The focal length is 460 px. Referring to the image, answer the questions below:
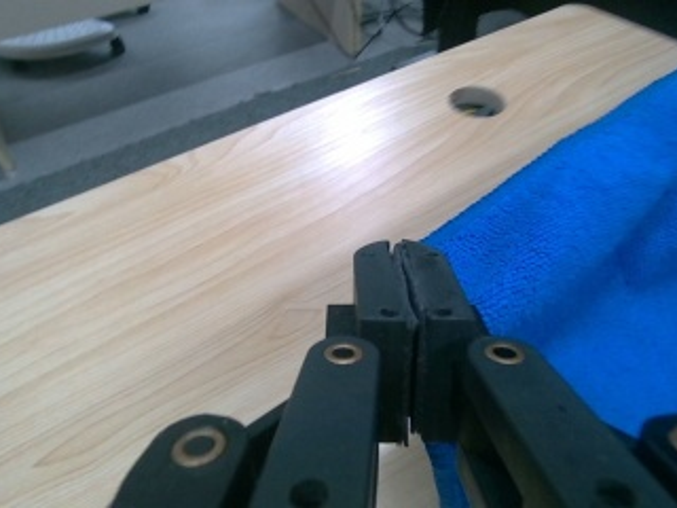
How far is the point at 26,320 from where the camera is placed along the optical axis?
0.272 metres

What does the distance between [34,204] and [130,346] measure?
1.143 meters

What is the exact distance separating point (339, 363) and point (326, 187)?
0.907ft

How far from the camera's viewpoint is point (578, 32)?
0.484m

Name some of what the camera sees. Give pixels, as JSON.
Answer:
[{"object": "blue cloth", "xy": [637, 244]}]

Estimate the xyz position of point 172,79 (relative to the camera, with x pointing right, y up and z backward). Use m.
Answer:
(-0.555, 0.584, -1.540)

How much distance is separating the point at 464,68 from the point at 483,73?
0.019 m

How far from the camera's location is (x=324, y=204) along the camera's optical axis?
0.327 m

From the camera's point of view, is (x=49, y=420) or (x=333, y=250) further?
(x=333, y=250)

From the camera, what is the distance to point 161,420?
232 mm

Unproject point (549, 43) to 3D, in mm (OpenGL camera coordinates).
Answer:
(219, 219, -470)

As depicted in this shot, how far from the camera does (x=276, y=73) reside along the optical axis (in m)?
1.546

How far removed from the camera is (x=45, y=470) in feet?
0.717

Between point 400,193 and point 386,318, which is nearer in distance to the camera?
point 386,318

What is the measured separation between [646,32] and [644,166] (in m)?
0.430

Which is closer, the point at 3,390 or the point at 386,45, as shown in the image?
the point at 3,390

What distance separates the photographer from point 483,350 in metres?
0.073

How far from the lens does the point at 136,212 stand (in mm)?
327
